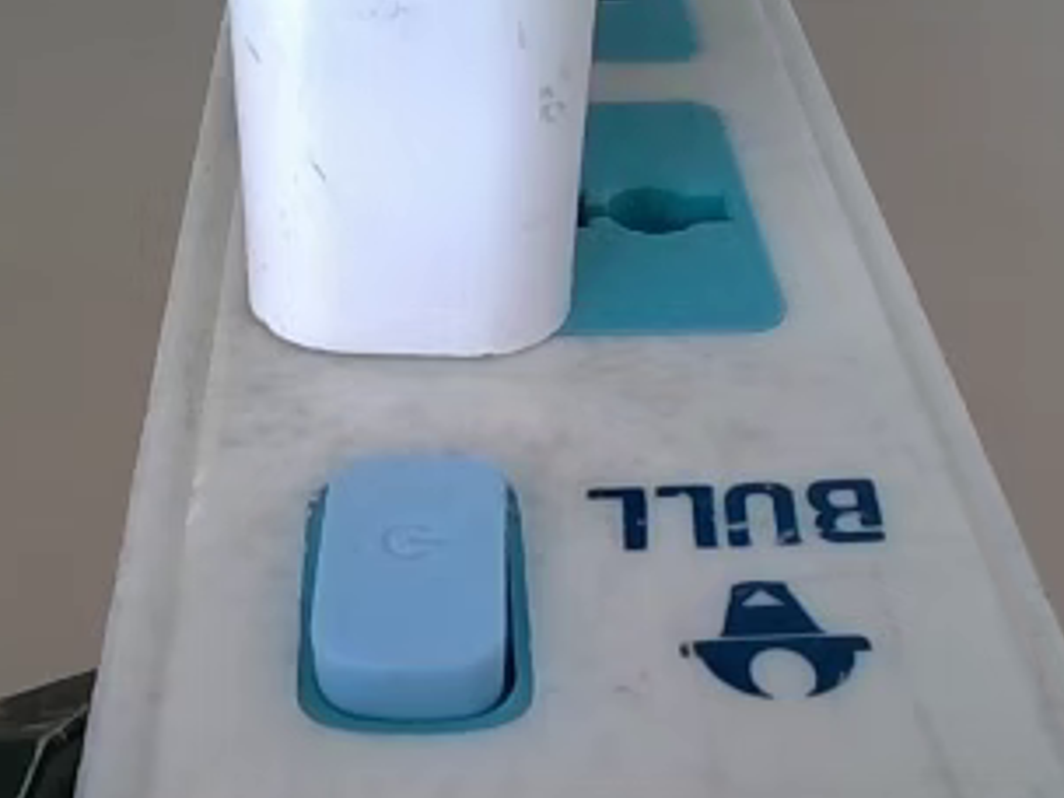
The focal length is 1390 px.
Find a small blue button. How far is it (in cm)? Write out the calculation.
Pixel: (414, 565)
Endpoints: (316, 588), (505, 588)
Size in the image = 505 - 316 = 189 px
Physical size ~ 1.0 cm
Depth = focal length * physical size / size in the image = 1390 * 1.0 / 189 = 7.4 cm
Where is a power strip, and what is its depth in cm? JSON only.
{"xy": [789, 789], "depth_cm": 6.9}
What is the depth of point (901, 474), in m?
0.085
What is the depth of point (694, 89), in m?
0.117
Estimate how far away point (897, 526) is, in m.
0.082
